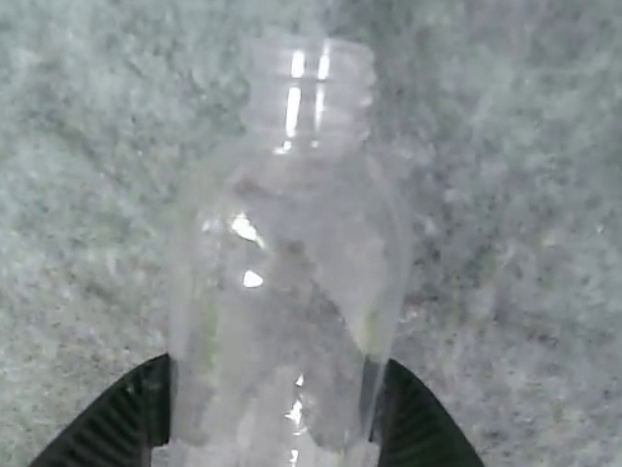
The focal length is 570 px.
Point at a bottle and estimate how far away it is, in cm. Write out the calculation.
Location: (291, 264)
Opposite edges: (171, 311), (400, 316)
Size in the image = sqrt((400 - 171)**2 + (316 - 311)**2) = 229 px
True size ~ 5.0 cm
Depth = focal length * true size / size in the image = 570 * 5.0 / 229 = 12.4 cm
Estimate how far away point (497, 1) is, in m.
0.103
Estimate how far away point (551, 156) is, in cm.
11.4
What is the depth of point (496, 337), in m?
0.133
